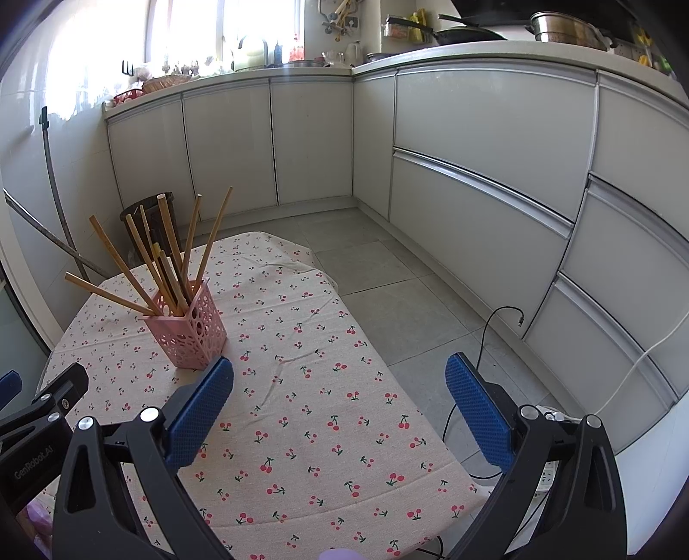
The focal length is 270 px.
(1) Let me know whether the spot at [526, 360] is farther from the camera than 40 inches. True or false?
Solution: False
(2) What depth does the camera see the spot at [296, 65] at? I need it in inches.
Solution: Approximately 39.6 inches
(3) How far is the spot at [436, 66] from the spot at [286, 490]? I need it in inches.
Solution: Approximately 38.2 inches
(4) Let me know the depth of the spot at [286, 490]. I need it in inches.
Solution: Approximately 7.7 inches
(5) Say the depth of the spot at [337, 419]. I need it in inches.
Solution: Approximately 10.4 inches
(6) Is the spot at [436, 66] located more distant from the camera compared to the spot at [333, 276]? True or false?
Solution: False
